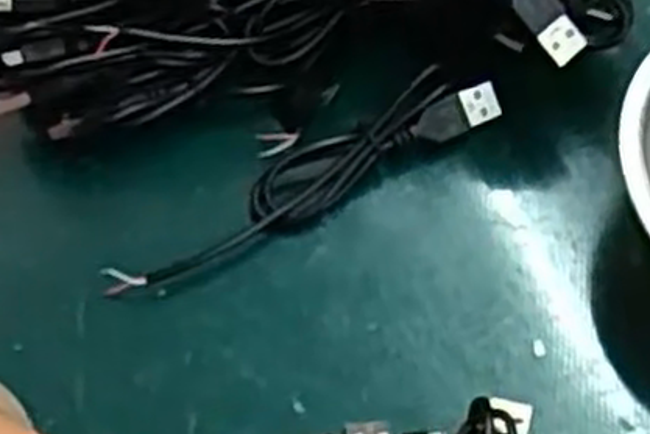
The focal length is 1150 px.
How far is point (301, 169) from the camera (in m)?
0.35
